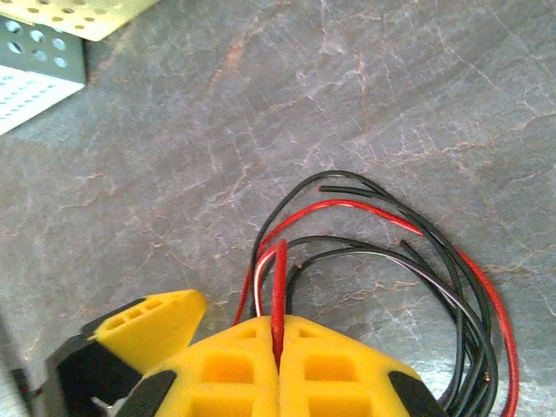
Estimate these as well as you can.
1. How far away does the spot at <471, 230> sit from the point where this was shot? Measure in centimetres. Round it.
15 centimetres.
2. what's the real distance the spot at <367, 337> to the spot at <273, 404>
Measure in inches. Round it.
5 inches.
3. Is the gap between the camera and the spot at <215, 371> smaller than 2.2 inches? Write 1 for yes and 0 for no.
0
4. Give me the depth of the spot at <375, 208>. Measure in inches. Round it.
7 inches.
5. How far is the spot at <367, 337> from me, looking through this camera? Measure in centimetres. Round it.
17 centimetres.
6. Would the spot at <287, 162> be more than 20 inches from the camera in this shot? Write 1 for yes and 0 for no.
0
